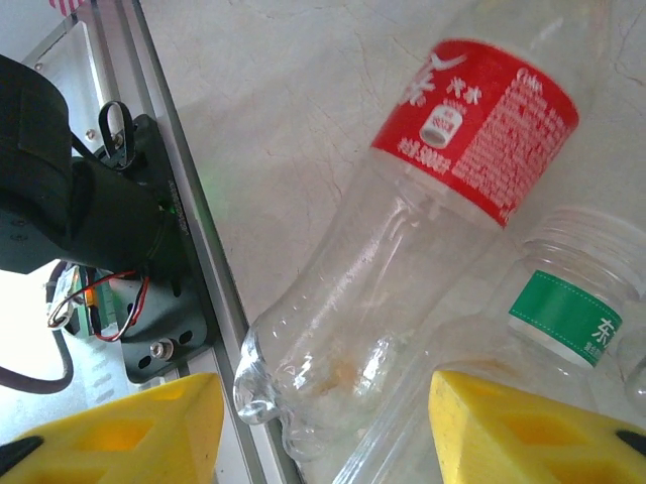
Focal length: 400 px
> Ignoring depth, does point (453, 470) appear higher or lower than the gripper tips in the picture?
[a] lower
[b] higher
a
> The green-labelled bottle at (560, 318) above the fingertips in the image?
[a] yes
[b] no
a
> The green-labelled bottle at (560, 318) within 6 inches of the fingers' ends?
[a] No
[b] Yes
b
